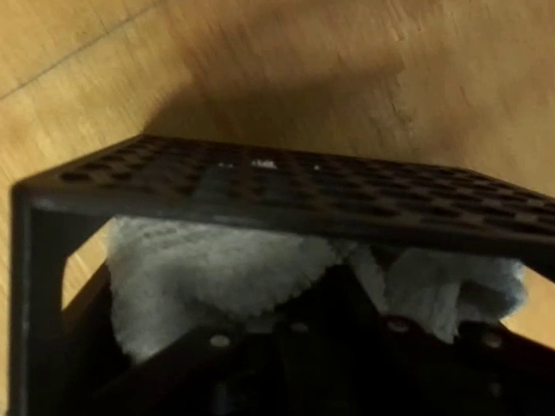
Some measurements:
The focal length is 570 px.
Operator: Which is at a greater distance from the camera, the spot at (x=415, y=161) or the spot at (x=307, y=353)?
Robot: The spot at (x=415, y=161)
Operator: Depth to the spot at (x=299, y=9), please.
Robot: 222 mm
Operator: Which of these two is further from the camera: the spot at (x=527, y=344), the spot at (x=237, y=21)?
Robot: The spot at (x=237, y=21)
